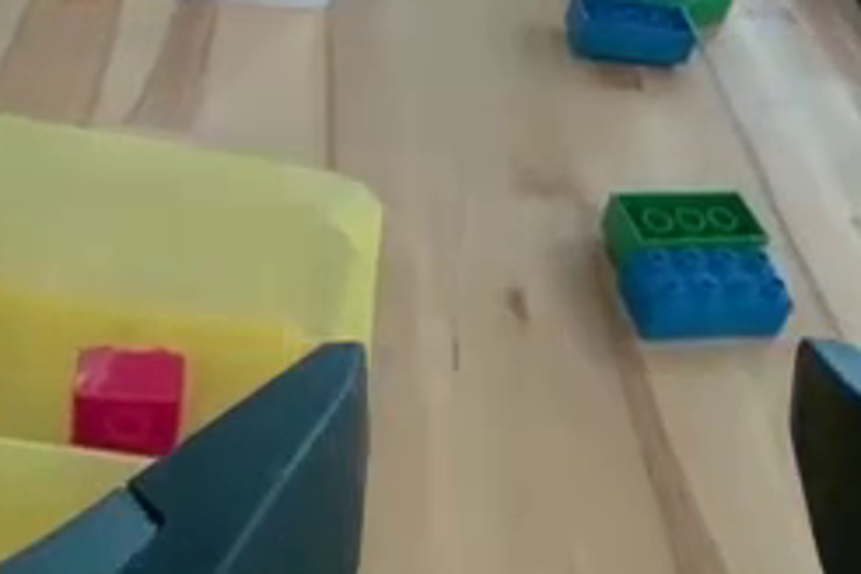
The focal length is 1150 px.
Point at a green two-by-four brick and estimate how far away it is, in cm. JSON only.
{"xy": [666, 218], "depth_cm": 48.2}
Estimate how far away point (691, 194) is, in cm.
49.7
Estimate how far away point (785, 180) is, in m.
0.57
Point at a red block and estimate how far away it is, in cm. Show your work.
Pixel: (131, 379)
Edges: (74, 398), (182, 404)
Span in pixels = sqrt((182 - 74)^2 + (404 - 398)^2) = 108 px
True span: about 3.0 cm
Depth = focal length * true span / span in pixels = 1150 * 3.0 / 108 = 31.9 cm
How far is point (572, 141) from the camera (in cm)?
54.9
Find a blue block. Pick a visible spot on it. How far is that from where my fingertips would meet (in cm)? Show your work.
Where the fingertips would meet: at (612, 407), depth: about 10.9 cm
Blue block: at (705, 292), depth: about 45.4 cm
Forward = object depth - fingertip depth = 45.4 - 10.9 = 34.5 cm
Right of the fingertips: about 7.0 cm
Down from the fingertips: about 1.3 cm
Distance = sqrt(forward^2 + right^2 + down^2) = sqrt(34.5^2 + 7.0^2 + 1.3^2) = 35.2 cm
